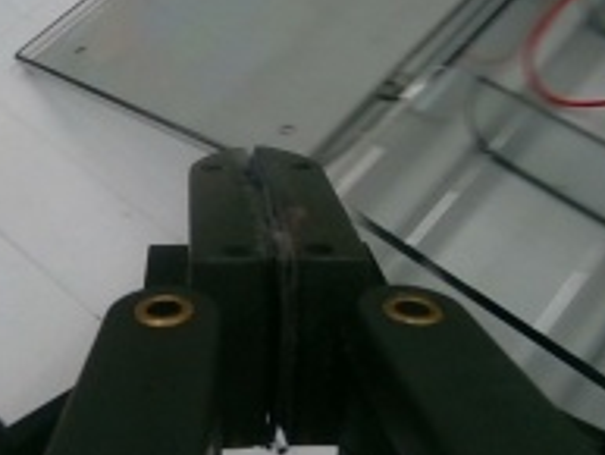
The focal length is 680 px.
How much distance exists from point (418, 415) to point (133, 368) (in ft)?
0.09

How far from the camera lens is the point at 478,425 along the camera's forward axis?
2.47 inches

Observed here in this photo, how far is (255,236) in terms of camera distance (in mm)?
95

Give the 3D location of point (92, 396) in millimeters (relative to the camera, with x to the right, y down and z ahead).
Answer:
(-20, 16, 63)

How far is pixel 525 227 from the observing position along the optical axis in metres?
0.18

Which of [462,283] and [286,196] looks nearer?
[286,196]

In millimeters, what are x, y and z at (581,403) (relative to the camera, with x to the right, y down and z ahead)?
(62, 40, 160)

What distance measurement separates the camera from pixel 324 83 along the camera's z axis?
210mm

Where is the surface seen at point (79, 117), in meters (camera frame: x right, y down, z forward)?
(-0.069, -0.034, 0.204)

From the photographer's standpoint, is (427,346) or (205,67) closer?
(427,346)

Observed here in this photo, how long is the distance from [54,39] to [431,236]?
138 mm

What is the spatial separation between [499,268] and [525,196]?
0.02 meters

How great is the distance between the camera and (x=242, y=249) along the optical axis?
9.1cm

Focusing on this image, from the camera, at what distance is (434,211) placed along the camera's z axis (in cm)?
18.7

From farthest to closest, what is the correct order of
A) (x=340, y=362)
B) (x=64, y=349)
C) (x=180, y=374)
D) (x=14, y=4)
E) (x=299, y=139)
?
(x=14, y=4) → (x=299, y=139) → (x=64, y=349) → (x=340, y=362) → (x=180, y=374)

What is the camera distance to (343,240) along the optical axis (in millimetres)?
95

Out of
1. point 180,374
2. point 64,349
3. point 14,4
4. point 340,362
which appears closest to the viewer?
point 180,374

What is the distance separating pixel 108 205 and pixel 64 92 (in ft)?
0.15

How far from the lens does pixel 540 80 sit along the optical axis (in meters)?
0.21

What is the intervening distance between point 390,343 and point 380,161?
12.5cm

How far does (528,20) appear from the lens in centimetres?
22.0

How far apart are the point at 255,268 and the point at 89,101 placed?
0.14 metres

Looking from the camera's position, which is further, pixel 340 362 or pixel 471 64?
pixel 471 64
